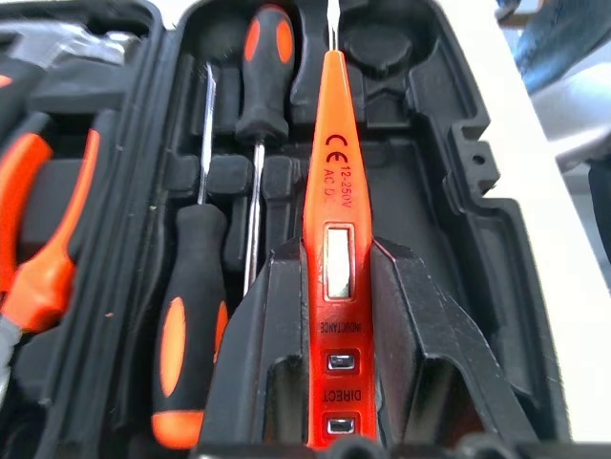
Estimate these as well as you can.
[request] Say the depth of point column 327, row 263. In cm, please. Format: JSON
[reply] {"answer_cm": 8.9}
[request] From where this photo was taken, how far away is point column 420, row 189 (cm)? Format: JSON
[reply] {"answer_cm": 17.1}
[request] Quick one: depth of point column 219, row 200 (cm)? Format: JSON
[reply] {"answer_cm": 15.6}
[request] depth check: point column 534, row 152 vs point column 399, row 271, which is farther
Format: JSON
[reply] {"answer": "point column 534, row 152"}
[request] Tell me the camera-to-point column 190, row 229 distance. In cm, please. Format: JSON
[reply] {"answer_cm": 14.3}
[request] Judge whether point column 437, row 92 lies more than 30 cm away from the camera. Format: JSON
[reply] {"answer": false}
